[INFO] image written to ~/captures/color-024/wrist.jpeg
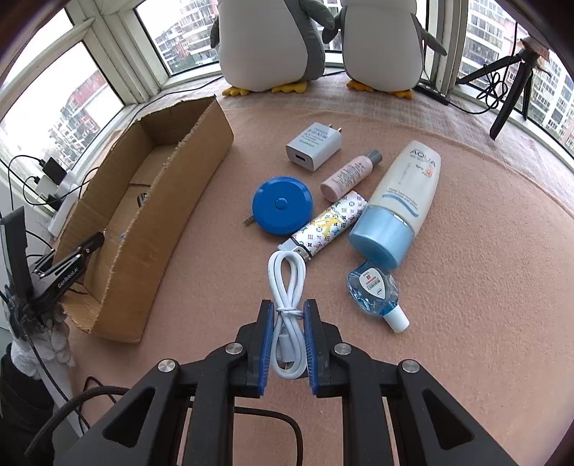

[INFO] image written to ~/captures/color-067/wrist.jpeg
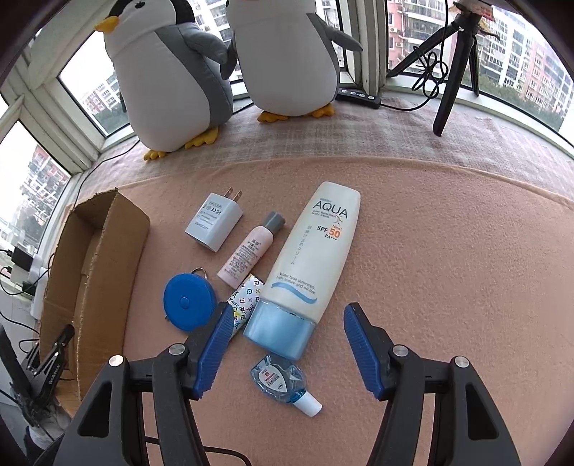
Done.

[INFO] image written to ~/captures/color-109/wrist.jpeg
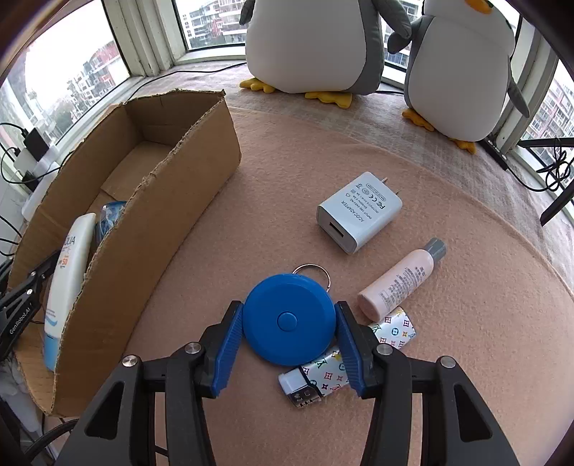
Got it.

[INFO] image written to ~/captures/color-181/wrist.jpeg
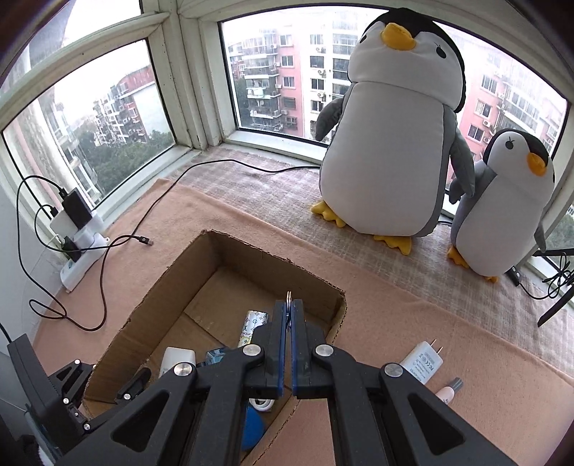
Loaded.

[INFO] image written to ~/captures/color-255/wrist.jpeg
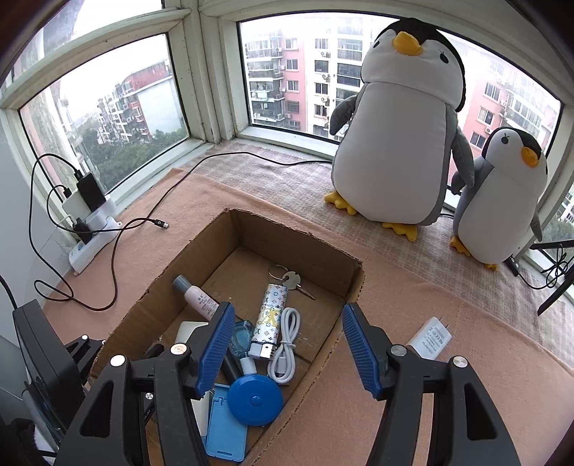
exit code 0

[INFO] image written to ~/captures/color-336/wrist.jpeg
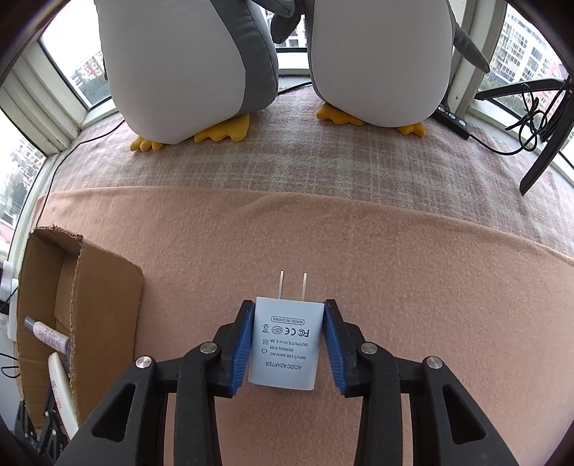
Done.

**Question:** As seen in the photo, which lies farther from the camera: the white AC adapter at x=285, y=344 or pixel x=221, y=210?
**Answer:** pixel x=221, y=210

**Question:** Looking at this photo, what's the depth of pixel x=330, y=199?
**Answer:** 14.8 centimetres

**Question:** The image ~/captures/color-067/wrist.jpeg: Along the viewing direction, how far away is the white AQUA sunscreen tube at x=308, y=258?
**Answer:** 14.9 centimetres

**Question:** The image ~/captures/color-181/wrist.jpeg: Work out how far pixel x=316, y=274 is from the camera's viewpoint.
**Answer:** 26.1 centimetres

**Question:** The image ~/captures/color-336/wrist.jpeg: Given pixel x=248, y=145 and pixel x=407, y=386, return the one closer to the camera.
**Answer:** pixel x=407, y=386

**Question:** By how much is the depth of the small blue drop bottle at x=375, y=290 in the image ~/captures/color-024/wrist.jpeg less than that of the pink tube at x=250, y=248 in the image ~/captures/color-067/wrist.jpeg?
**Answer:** 3.5 centimetres

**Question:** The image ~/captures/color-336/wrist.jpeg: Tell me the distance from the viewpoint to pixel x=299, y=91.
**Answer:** 19.9 centimetres

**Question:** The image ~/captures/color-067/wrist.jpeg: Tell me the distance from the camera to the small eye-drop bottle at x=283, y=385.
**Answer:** 12.8 centimetres

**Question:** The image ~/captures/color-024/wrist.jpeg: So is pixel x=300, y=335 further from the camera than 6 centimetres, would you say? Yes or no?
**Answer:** yes

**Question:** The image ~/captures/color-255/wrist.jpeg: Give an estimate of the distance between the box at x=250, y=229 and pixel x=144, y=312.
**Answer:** 15.1 centimetres

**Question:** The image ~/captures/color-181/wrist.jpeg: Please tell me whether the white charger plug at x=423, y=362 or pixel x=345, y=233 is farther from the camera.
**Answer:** pixel x=345, y=233

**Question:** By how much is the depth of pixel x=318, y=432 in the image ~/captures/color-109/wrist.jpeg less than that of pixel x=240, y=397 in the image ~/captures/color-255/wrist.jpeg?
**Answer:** 5.9 centimetres

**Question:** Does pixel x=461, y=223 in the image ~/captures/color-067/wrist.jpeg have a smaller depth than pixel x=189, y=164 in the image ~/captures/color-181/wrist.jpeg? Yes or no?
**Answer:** yes

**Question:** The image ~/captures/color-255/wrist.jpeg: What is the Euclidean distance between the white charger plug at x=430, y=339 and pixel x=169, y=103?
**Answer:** 64.3 centimetres

